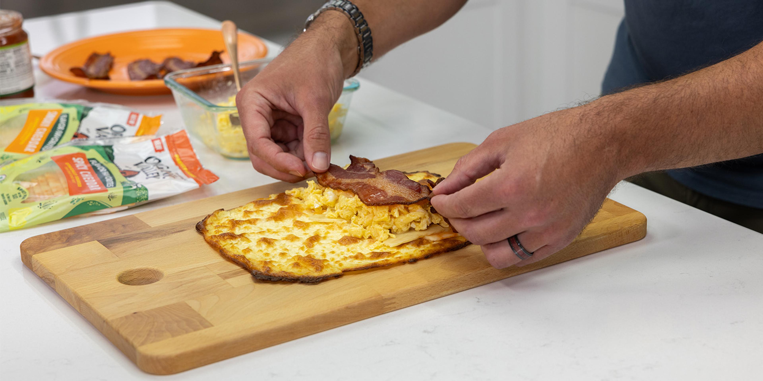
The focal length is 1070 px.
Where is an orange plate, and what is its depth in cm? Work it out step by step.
Position in the image: (143, 50)
Opposite edges: (40, 67), (261, 41)
Size in pixels = sqrt((261 - 40)**2 + (67 - 41)**2) = 223 px
True size ~ 29.0 cm
Depth = focal length * true size / size in pixels = 1070 * 29.0 / 223 = 139.1 cm
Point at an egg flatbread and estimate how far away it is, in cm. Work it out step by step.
Position in the image: (326, 232)
Opposite edges: (205, 237), (459, 235)
Size in pixels = sqrt((459 - 205)**2 + (237 - 235)**2) = 254 px
True size ~ 21.3 cm
Depth = focal length * true size / size in pixels = 1070 * 21.3 / 254 = 89.7 cm
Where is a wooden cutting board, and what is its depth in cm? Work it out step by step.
Position in the image: (240, 308)
Opposite edges: (39, 276), (643, 235)
Size in pixels = sqrt((643 - 39)**2 + (276 - 235)**2) = 605 px
True size ~ 46.9 cm
Depth = focal length * true size / size in pixels = 1070 * 46.9 / 605 = 82.9 cm
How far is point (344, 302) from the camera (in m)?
0.805
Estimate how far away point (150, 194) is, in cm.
98.8
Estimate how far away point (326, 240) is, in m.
0.893
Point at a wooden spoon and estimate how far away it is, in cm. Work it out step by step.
Position in the image: (232, 49)
Opposite edges: (227, 20), (239, 90)
Size in pixels = sqrt((239 - 227)**2 + (90 - 20)**2) = 71 px
True size ~ 7.8 cm
Depth = focal length * true size / size in pixels = 1070 * 7.8 / 71 = 117.5 cm
